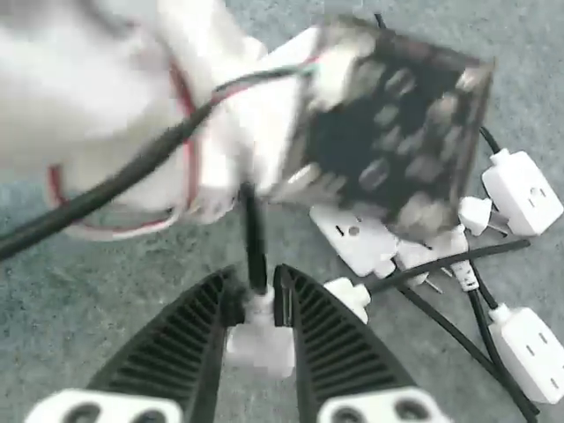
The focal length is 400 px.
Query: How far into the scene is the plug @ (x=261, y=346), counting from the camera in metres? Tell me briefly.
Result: Around 0.128 m.
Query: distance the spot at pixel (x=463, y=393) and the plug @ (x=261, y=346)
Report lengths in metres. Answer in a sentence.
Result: I get 0.173 m.
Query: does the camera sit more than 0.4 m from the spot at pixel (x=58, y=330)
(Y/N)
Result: N
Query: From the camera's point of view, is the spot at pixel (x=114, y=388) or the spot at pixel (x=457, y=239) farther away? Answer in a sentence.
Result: The spot at pixel (x=457, y=239) is deeper.
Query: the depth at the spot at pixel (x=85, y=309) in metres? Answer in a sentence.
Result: Its depth is about 0.209 m.
